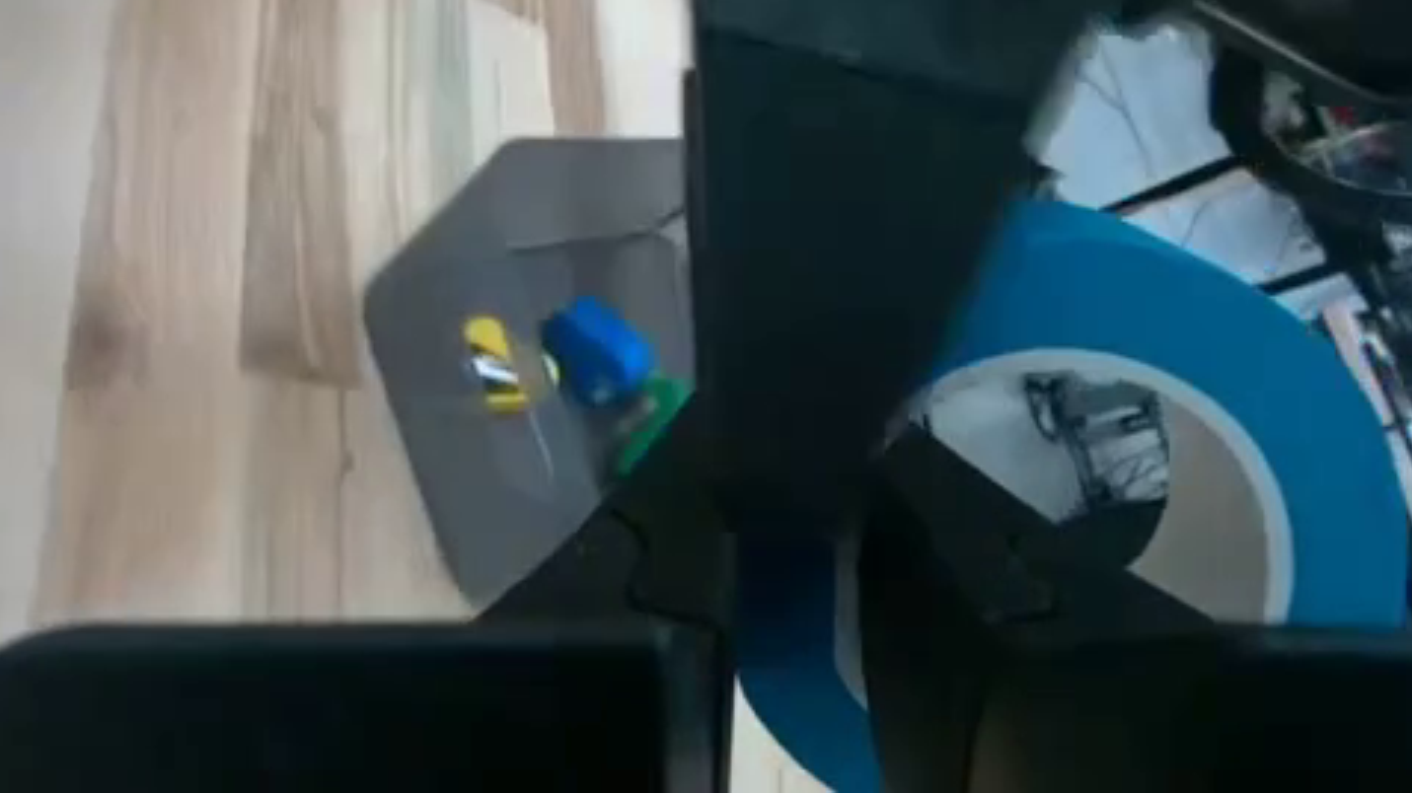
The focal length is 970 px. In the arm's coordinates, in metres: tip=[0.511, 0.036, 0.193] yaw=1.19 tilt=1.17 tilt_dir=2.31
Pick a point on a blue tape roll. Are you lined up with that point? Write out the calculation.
Blue tape roll: pixel (1093, 288)
Where the gripper would land if it went straight down: (787, 429)
Gap right in the image ≈ -0.007 m (measured in the arm's xy plane; from this camera angle, the point appears right of the landing spot)
Gap up in the image ≈ -0.003 m
Image right, in the arm's axes = (cos(yaw), sin(yaw)) = (cos(1.19), sin(1.19)) = (0.372, 0.928)
Image up, in the arm's axes = (-sin(yaw), cos(yaw)) = (-0.928, 0.372)
Move = gap right · image right + gap up · image up = -0.007 · (0.372, 0.928) + (-0.003) · (-0.928, 0.372) = (0.000, -0.008) m
New position = tip + move = (0.511, 0.036) + (0.000, -0.008) = (0.511, 0.028) m
Distance to move = √(0.000² + (-0.008)²) = 0.008 m
Lined up (within 0.02 m)? 0.008 < 0.02, so yes
